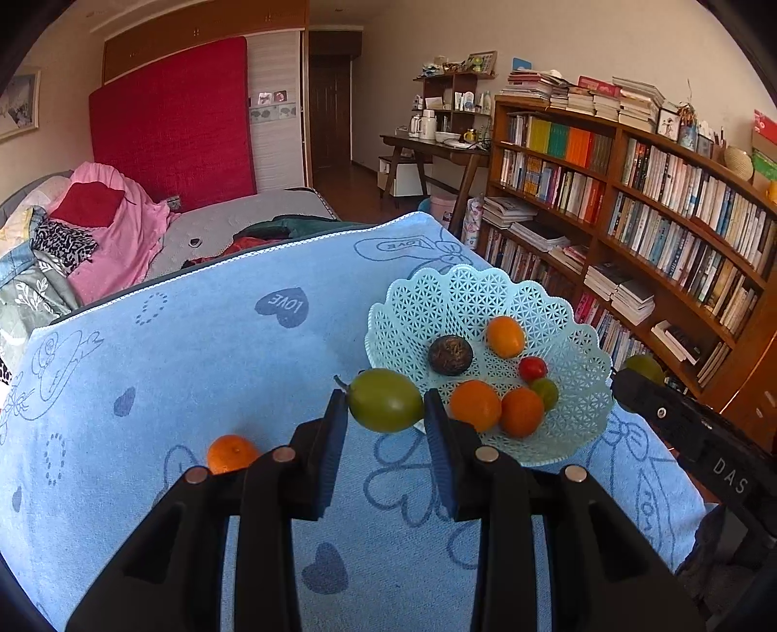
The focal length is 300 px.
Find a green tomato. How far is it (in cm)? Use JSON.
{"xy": [384, 400], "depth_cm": 10.9}
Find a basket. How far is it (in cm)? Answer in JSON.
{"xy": [427, 306], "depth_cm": 29.1}
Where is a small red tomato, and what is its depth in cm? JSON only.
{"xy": [532, 367], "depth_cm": 24.4}
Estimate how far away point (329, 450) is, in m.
0.084
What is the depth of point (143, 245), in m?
1.168
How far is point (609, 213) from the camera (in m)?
0.954
